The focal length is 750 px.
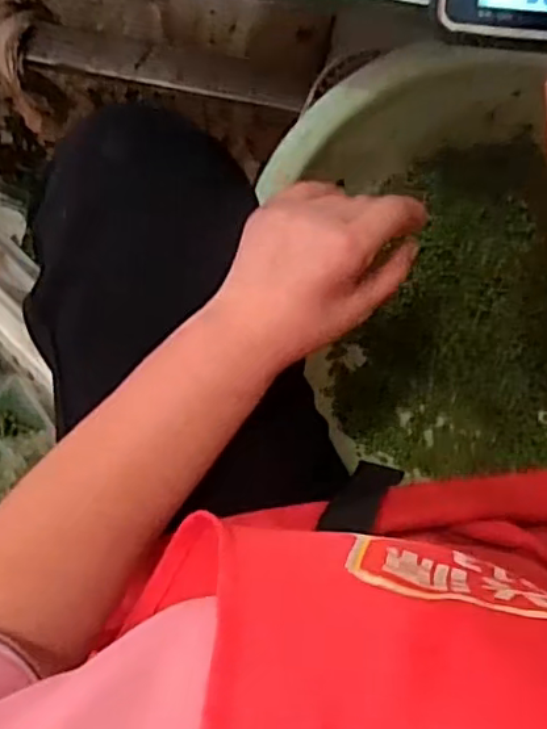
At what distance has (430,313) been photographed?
0.66 m

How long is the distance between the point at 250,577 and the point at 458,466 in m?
0.44

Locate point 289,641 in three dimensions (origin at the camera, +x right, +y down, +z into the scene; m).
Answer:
(0.005, 0.089, 0.235)

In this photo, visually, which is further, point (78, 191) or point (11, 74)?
point (11, 74)

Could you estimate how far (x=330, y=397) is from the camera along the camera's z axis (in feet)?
2.19

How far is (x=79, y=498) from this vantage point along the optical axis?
1.162 ft

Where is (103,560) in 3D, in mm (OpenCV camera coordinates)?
(-81, 93, 347)

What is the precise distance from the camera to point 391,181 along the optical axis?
67.6cm

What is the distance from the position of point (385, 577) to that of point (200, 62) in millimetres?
568

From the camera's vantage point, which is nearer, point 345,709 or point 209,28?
point 345,709

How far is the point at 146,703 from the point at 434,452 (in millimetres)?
492

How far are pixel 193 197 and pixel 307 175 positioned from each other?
0.481ft

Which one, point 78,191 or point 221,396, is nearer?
point 221,396

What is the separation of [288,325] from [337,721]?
21.5 centimetres

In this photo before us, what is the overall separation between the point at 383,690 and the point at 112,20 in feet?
3.05

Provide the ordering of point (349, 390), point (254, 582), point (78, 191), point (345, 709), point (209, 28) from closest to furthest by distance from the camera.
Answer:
point (345, 709)
point (254, 582)
point (78, 191)
point (349, 390)
point (209, 28)

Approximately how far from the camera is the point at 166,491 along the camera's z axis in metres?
0.37

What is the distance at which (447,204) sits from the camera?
0.64m

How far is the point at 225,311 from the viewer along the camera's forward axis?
0.40 meters

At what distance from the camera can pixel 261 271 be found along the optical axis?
15.62 inches

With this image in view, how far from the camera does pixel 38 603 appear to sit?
33.0 cm

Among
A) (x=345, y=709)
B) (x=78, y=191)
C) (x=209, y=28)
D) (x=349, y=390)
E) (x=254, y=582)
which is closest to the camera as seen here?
(x=345, y=709)

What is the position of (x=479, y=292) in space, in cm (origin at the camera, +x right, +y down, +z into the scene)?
(17.7, -6.1, 64.9)
